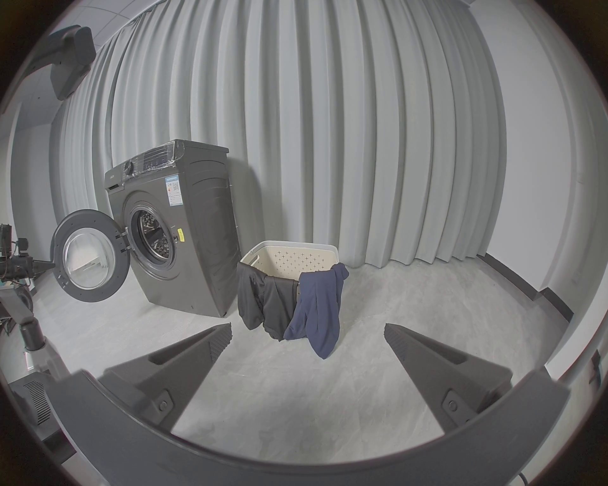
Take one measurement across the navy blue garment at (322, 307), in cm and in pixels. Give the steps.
Actual size ≈ 15.0 cm
Opposite edges: (297, 301), (338, 312)
Size in the image = √((338 − 297)² + (312 − 301)²) = 42 px
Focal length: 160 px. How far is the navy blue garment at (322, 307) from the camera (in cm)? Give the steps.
Distance from the camera = focal length × actual size ÷ size in the image = 160 × 15.0 ÷ 42 = 57.1 cm
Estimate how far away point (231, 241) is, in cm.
89.3
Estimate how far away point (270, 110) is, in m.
0.792
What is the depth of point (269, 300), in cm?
57.9
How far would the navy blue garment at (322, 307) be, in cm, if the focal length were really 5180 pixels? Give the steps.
Distance from the camera = focal length × actual size ÷ size in the image = 5180 × 15.0 ÷ 42 = 1850.0 cm
